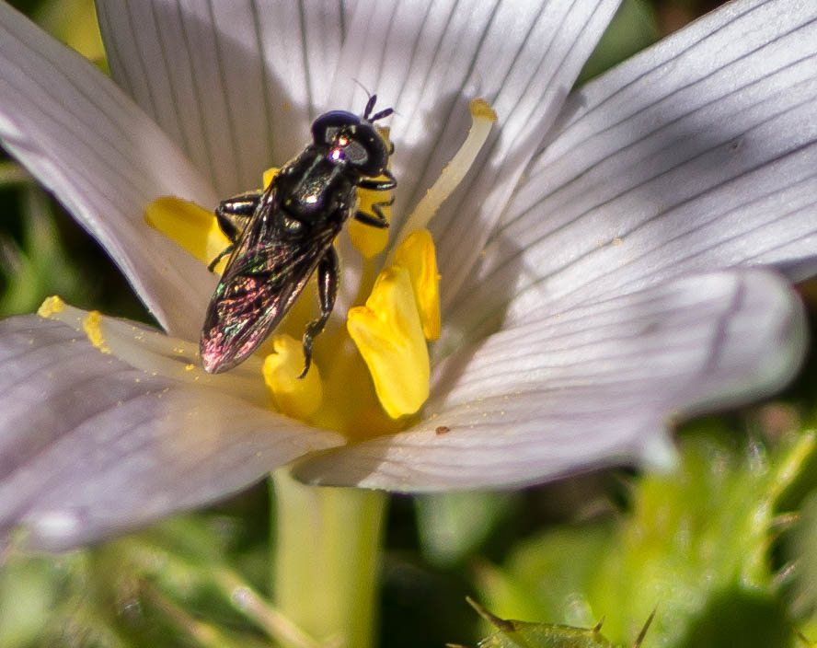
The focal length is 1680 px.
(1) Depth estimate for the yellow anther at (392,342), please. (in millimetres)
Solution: 49
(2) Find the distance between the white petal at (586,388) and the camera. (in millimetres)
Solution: 43
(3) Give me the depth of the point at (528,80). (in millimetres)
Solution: 52
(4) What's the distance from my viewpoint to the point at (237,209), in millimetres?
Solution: 51
